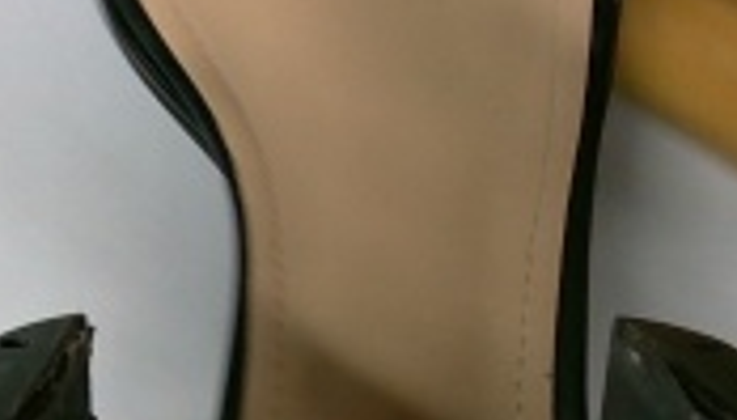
Input: Could you figure out which of the point at (163, 286) and the point at (548, 27) is farther away?
Output: the point at (163, 286)
Input: Judging by depth only, is the point at (290, 19) nearer to the viewer than the point at (692, 65)?
Output: yes
Input: How far does the camera sit from the point at (57, 290)?
Output: 17 centimetres
Input: How far is the point at (531, 95) from me, looking through this camera?
Output: 13 centimetres
